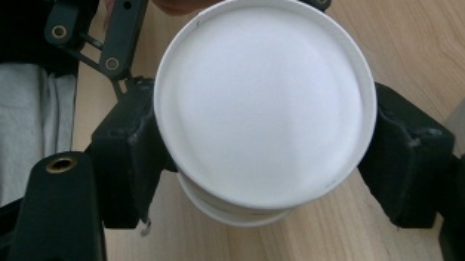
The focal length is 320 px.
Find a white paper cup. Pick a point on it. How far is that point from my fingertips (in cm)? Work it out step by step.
Where the fingertips would meet: pixel (255, 103), depth ≈ 11.2 cm
White paper cup: pixel (267, 103), depth ≈ 8.3 cm
Ahead = object depth - fingertip depth = 8.3 - 11.2 = -2.9 cm
Right of the fingertips ≈ 0.1 cm
Down from the fingertips ≈ -0.2 cm
Straight-line distance = sqrt(ahead^2 + right^2 + down^2) = sqrt((-2.9)^2 + 0.1^2 + (-0.2)^2) = 2.9 cm
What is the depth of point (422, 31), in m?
0.255
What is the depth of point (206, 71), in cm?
8.5
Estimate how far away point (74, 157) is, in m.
0.071
